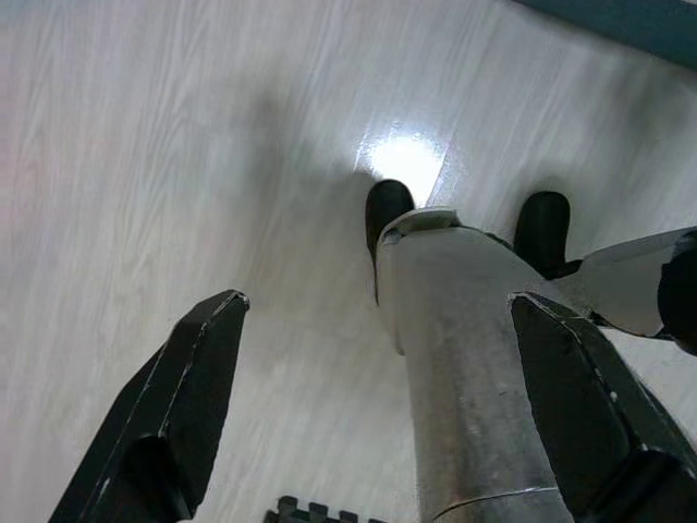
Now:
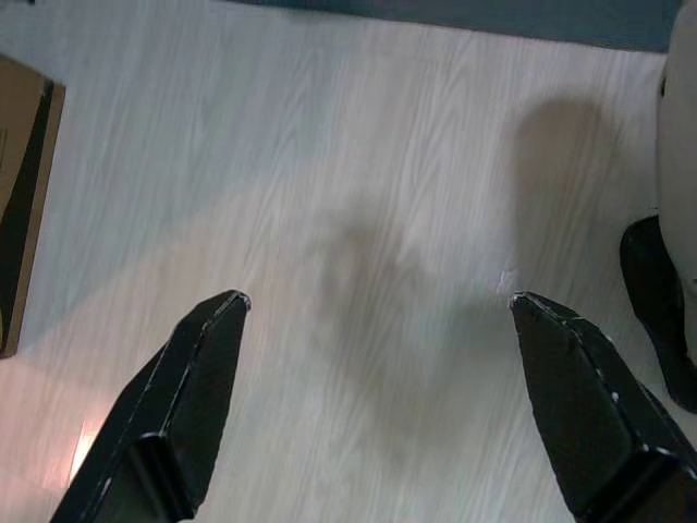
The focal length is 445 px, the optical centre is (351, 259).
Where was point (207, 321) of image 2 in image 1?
on the gripper
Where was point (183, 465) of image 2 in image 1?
on the gripper
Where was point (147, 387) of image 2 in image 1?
on the gripper
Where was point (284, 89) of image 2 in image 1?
out of view
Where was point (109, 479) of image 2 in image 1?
on the gripper
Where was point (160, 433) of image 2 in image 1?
on the gripper
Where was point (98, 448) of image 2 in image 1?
on the gripper
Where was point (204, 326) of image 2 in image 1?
on the gripper
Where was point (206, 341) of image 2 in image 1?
on the gripper
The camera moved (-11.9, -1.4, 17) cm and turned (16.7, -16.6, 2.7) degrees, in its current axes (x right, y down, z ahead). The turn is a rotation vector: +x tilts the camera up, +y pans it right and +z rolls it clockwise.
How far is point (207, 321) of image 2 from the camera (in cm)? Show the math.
Match in image 1: it moves with the camera, so can't triangulate
Depth by eye ≈ 8.7 cm
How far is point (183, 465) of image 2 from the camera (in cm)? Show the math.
Match in image 1: it moves with the camera, so can't triangulate
Depth by eye ≈ 7.2 cm
